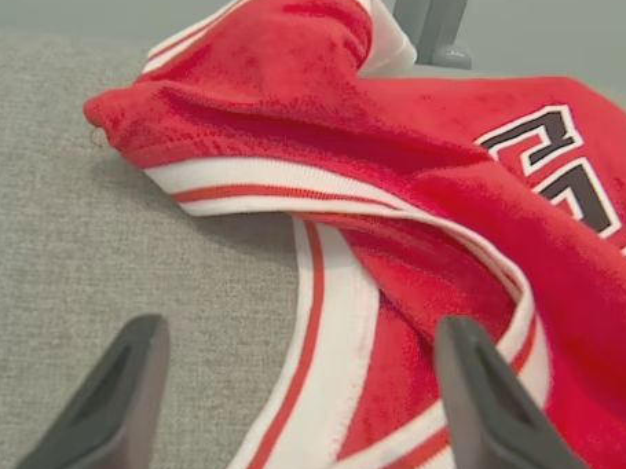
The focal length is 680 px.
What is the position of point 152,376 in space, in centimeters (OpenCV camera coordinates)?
(-2.3, 2.0, 9.2)

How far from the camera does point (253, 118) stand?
7.32 inches

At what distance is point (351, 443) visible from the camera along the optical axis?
142mm

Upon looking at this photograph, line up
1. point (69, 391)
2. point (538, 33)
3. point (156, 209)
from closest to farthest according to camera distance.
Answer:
point (69, 391) → point (156, 209) → point (538, 33)

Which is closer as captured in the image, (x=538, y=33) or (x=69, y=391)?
(x=69, y=391)

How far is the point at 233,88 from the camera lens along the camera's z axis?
0.615ft

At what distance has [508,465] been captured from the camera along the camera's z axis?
0.075 meters

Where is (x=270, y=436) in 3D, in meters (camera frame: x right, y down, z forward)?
(-0.009, 0.044, 0.143)

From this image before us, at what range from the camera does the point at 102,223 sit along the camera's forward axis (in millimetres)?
193

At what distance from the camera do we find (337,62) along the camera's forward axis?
18.4 cm

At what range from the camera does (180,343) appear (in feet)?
0.535

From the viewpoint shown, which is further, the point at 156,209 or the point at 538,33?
the point at 538,33

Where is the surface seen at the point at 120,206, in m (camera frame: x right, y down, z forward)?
(-0.057, -0.008, 0.199)

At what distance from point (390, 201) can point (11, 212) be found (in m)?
0.108

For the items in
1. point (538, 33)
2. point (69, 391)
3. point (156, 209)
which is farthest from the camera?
point (538, 33)

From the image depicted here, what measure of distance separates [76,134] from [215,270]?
81 mm

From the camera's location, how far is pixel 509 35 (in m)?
0.661

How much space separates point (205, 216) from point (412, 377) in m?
0.081

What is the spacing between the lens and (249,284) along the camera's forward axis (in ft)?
0.598

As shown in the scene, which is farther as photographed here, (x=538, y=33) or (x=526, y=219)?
(x=538, y=33)

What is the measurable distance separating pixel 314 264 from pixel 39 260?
7.5cm

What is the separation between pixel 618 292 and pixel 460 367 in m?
0.074

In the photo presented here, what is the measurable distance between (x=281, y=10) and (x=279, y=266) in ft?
0.232
